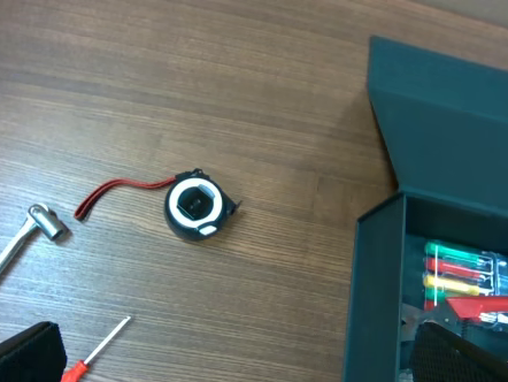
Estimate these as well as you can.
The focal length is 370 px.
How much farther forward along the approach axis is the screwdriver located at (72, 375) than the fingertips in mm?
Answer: About 128 millimeters
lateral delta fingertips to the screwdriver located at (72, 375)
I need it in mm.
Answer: 129 millimeters to the left
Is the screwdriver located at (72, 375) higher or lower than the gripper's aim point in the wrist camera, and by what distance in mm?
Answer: 169 millimeters down
